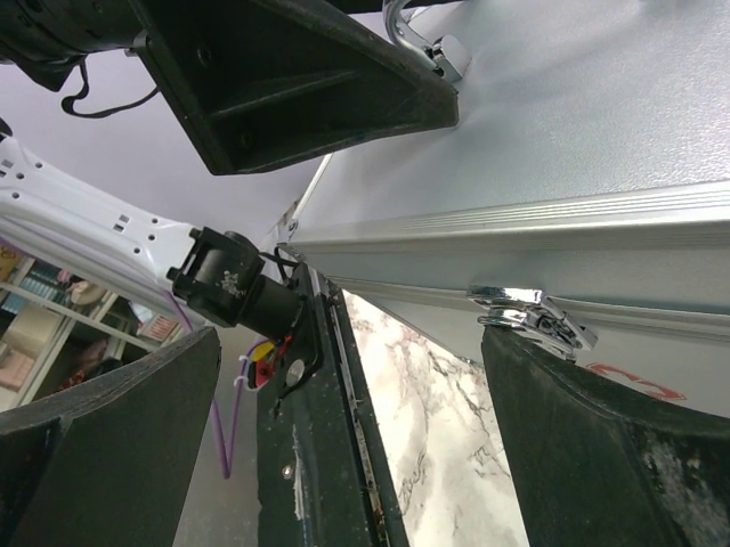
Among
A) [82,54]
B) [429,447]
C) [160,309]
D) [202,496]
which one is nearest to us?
[82,54]

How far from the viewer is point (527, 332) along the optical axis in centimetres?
14.0

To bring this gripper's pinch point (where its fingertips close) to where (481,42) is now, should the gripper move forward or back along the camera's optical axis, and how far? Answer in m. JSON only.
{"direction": "forward", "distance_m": 0.022}

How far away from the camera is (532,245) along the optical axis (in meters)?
0.109

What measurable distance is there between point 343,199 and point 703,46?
130mm

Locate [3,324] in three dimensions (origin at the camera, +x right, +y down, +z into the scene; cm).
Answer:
(-173.2, 23.0, 210.6)

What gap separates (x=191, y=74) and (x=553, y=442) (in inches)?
5.36

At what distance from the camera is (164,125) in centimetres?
65.0

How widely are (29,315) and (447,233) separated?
2.631 m

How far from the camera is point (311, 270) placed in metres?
0.575

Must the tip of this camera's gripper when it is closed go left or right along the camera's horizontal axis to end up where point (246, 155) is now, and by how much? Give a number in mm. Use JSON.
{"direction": "left", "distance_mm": 37}

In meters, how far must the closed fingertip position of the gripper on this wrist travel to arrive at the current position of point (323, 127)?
0.072

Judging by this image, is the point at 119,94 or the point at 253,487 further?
the point at 119,94

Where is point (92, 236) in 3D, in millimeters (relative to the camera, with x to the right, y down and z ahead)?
(-257, -37, 414)

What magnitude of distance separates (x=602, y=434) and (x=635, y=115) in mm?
69

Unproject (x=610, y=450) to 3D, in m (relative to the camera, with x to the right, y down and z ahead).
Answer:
(0.038, 0.028, 0.070)

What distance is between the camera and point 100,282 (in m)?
0.716

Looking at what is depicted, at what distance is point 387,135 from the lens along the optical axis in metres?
0.153

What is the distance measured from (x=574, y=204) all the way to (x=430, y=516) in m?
0.239

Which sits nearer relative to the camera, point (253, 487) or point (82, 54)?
point (82, 54)

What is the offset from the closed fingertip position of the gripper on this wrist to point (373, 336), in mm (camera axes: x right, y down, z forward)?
(11, 36, 259)

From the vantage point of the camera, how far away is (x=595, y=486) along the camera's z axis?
7.5cm

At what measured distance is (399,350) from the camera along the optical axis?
0.372 metres

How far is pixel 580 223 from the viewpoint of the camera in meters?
0.093

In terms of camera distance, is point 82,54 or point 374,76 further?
point 82,54

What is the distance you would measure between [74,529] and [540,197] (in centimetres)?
11.4

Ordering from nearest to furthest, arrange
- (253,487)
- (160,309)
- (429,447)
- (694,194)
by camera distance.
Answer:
(694,194)
(429,447)
(253,487)
(160,309)
